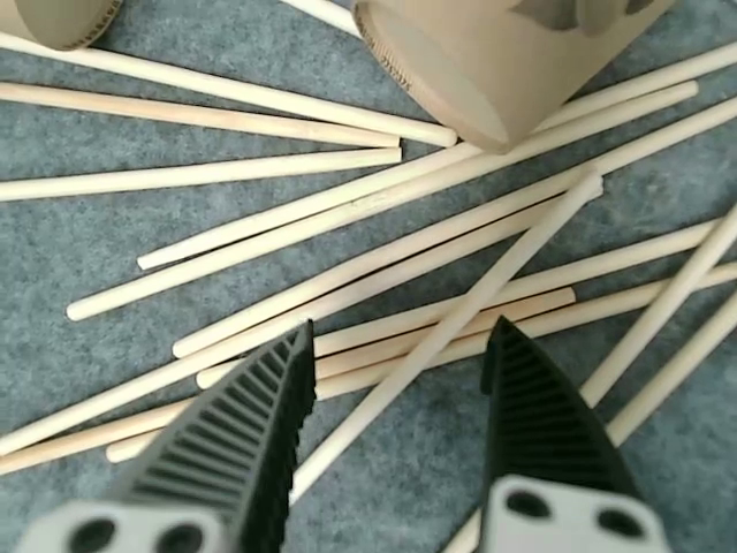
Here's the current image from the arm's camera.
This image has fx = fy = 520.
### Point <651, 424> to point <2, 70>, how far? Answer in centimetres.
20.8

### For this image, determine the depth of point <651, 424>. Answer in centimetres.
13.3

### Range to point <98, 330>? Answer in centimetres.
14.9

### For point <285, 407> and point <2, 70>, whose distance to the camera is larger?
point <2, 70>

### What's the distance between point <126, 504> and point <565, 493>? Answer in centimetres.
6.8

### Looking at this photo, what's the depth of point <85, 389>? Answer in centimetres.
14.9

